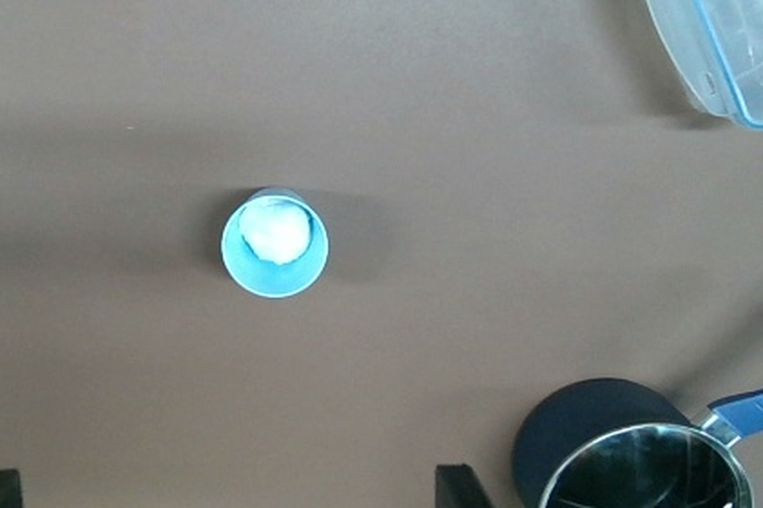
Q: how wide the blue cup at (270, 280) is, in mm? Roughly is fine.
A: About 86 millimetres across.
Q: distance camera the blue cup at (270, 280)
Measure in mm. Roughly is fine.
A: Maybe 542 millimetres.
